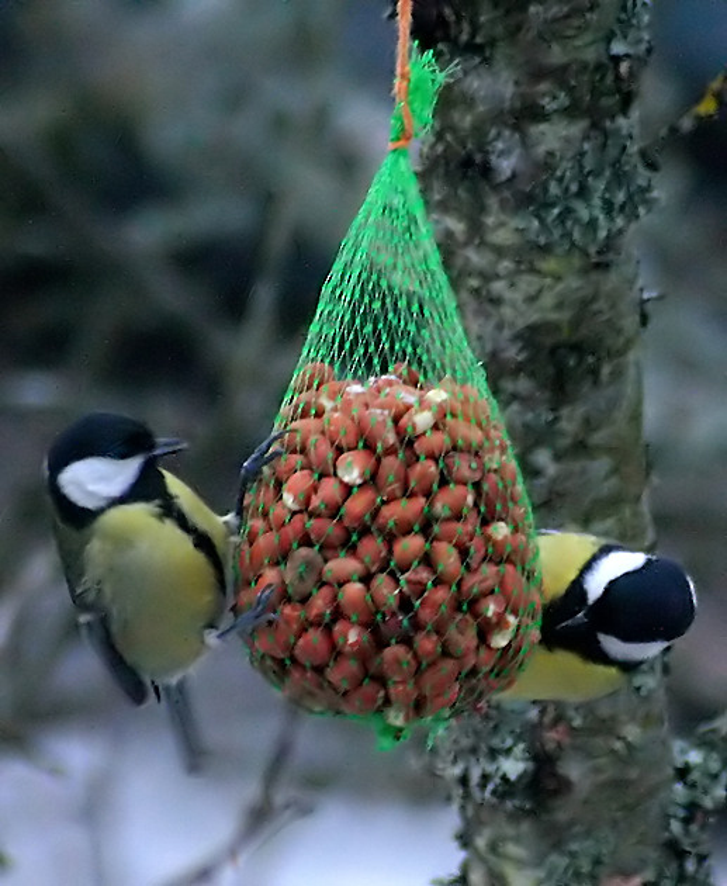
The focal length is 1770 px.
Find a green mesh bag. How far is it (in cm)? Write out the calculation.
Position in the image: (390, 488)
Edges: (384, 736), (418, 61)
Apparent span = √((418 − 384)² + (736 − 61)²) = 676 px
True span ≈ 21.5 cm
Depth = focal length × true span ÷ apparent span = 1770 × 21.5 ÷ 676 = 56.3 cm
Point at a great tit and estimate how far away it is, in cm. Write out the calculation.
Position in the image: (144, 559)
Edges: (104, 412), (197, 764)
Apparent span = √((197 − 104)² + (764 − 412)²) = 364 px
True span ≈ 13.1 cm
Depth = focal length × true span ÷ apparent span = 1770 × 13.1 ÷ 364 = 63.7 cm
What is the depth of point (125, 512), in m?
0.64
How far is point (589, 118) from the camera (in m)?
0.60
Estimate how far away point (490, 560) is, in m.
0.56
